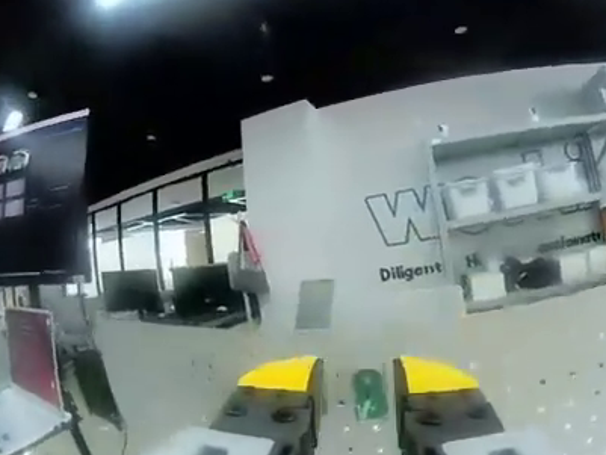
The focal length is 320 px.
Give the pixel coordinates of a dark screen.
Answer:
(17, 200)

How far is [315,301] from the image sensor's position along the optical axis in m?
2.678

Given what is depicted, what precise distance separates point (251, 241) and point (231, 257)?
9.80 inches

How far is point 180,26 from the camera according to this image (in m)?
1.771

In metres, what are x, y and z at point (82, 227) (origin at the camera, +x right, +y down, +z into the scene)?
(-0.435, 0.007, 0.517)

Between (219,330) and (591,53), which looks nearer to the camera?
(219,330)

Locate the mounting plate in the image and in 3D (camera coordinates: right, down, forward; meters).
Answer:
(576, 351), at (0.189, 0.095, 0.154)

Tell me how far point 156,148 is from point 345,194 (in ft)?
7.907

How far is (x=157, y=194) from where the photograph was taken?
15.392 feet

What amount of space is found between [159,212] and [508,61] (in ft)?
16.164

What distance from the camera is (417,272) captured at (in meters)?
2.537

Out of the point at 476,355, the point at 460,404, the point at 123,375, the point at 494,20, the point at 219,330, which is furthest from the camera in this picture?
the point at 494,20

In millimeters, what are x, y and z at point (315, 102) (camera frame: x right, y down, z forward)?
(92, -1187, 2882)

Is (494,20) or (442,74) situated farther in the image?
(442,74)

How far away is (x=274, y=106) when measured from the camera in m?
2.929

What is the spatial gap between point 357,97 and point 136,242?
4.217 metres

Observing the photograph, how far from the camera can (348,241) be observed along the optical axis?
279.2 cm

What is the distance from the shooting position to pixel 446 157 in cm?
219.1

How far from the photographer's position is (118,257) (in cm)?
508.3
